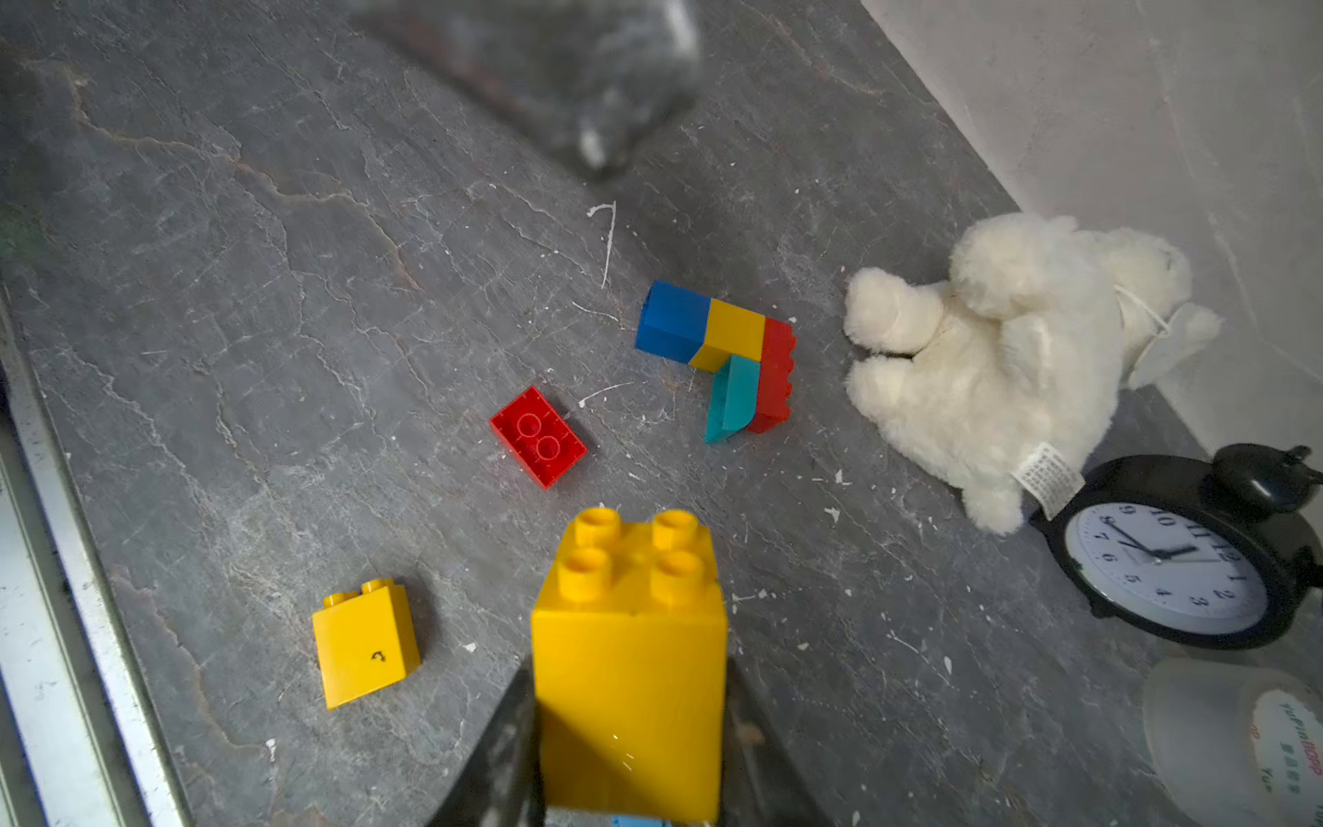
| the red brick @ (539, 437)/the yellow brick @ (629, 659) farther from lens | the red brick |
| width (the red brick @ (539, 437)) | 1.3 inches |
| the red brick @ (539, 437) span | 1.9 inches |
